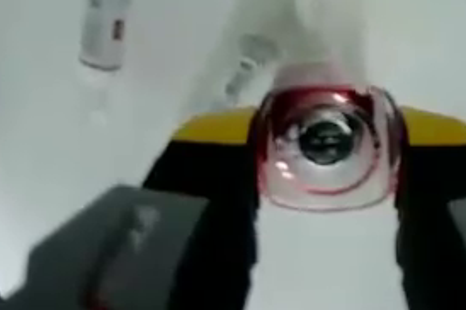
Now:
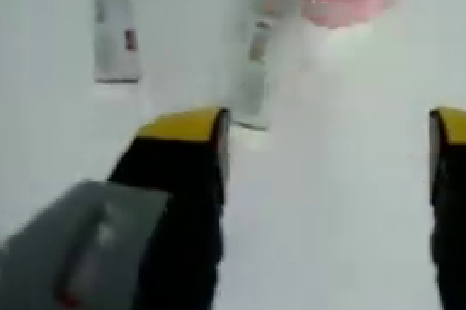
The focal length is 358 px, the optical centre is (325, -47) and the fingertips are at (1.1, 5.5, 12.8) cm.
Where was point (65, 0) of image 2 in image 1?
out of view
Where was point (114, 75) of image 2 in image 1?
[97, 61]
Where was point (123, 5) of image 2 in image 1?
out of view
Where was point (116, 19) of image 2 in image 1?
[109, 7]
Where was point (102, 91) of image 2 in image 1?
[84, 72]
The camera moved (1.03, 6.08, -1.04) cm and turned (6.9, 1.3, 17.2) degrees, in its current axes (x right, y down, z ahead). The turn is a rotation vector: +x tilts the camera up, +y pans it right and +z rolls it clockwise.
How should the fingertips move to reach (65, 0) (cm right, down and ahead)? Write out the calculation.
Same point in image 1: out of view, so can't triangulate
Depth ≈ 24.4 cm
Right of the camera ≈ -22.2 cm
Down from the camera ≈ 4.0 cm
Offset = (right, down, depth) - fingertips = (-22.2, 4.0, 24.4) - (1.1, 5.5, 12.8) = (-23.3, -1.5, 11.6) cm
If I closed now, would that point be between the fingertips? no
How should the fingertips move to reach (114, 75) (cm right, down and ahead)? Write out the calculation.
Same point in image 1: (97, 61)
Lens distortion: too large to triangulate
Depth ≈ 19.8 cm
Right of the camera ≈ -14.0 cm
Down from the camera ≈ 8.1 cm
Offset = (right, down, depth) - fingertips = (-14.0, 8.1, 19.8) - (1.1, 5.5, 12.8) = (-15.1, 2.6, 7.0) cm
If I closed now, would that point be between the fingertips? no
